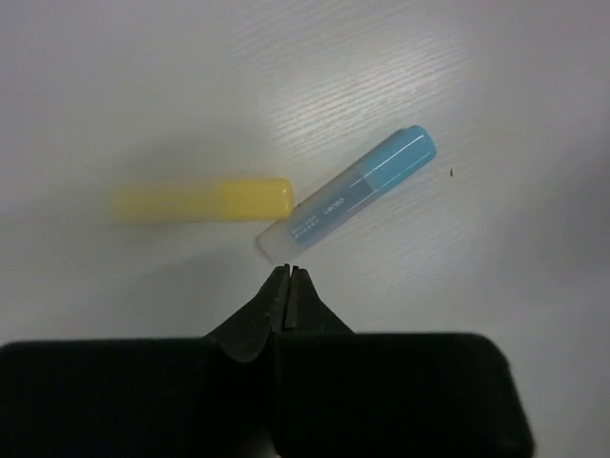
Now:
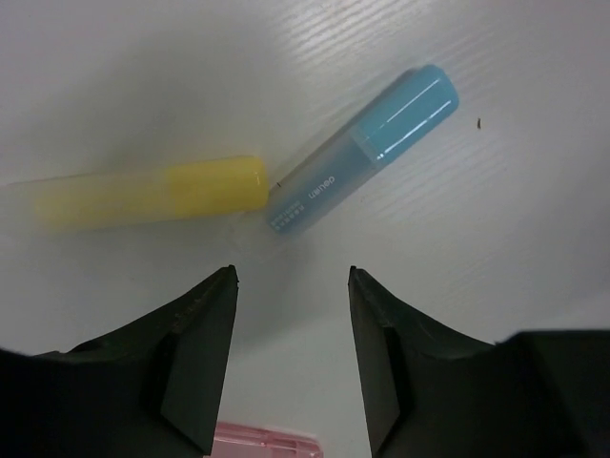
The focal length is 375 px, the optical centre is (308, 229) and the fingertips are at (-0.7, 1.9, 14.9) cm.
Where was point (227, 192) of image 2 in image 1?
[262, 201]
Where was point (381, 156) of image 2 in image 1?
[381, 187]
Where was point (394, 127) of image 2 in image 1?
[390, 166]
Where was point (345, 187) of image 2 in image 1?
[352, 208]
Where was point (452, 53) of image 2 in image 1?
[429, 121]
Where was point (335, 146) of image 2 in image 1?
[345, 177]
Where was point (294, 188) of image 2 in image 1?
[312, 206]
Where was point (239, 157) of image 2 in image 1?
[273, 179]
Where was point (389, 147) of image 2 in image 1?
[387, 181]
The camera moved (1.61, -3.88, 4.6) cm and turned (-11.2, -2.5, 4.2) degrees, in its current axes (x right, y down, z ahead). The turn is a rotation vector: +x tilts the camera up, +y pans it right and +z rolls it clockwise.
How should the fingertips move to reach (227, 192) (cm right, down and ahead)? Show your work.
Same point in image 1: (262, 201)
Lens distortion: small
Without the rotation = (262, 201) rotated by (11.2, 2.5, -4.2) degrees = (273, 129)
Shift in y = 129 - 192 = -63 px
Pixels from centre = 129 - 229 = -100 px
Depth = (focal length * move down - pixels from centre * move ahead) / shift = (375 * (-3.88) - (-100) * 4.6) / (-63) = (-1455 - (-460)) / (-63) = -995 / (-63) = 15.8 cm
Right of the camera = (x - centre x) * depth / focal length = (227 - 308) * 15.8 / 375 = -3.4 cm
Down from the camera = (y - centre y) * depth / focal length = (192 - 229) * 15.8 / 375 = -1.6 cm
Offset = (right, down, depth) - fingertips = (-3.4, -1.6, 15.8) - (-0.7, 1.9, 14.9) = (-2.7, -3.5, 0.9) cm
Between the fingers? no
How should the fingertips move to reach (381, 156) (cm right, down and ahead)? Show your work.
Same point in image 1: (381, 187)
Lens distortion: small
Without the rotation = (381, 187) rotated by (11.2, 2.5, -4.2) degrees = (396, 103)
Shift in y = 103 - 156 = -53 px
Pixels from centre = 103 - 229 = -126 px
Depth = (focal length * move down - pixels from centre * move ahead) / shift = (375 * (-3.88) - (-126) * 4.6) / (-53) = (-1455 - (-579.6)) / (-53) = -875.4 / (-53) = 16.5 cm
Right of the camera = (x - centre x) * depth / focal length = (381 - 308) * 16.5 / 375 = 3.2 cm
Down from the camera = (y - centre y) * depth / focal length = (156 - 229) * 16.5 / 375 = -3.2 cm
Offset = (right, down, depth) - fingertips = (3.2, -3.2, 16.5) - (-0.7, 1.9, 14.9) = (3.9, -5.1, 1.6) cm
Between the fingers? no
